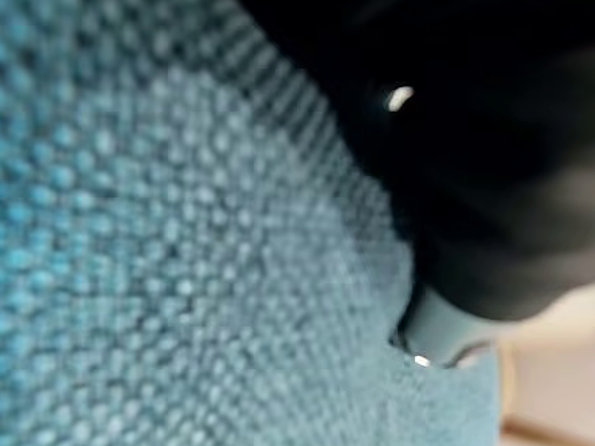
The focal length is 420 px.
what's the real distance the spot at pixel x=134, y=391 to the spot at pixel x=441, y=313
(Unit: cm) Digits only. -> 6.4
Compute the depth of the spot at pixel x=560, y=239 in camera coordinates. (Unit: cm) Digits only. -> 6.2
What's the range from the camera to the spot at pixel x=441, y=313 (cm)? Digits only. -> 9.0
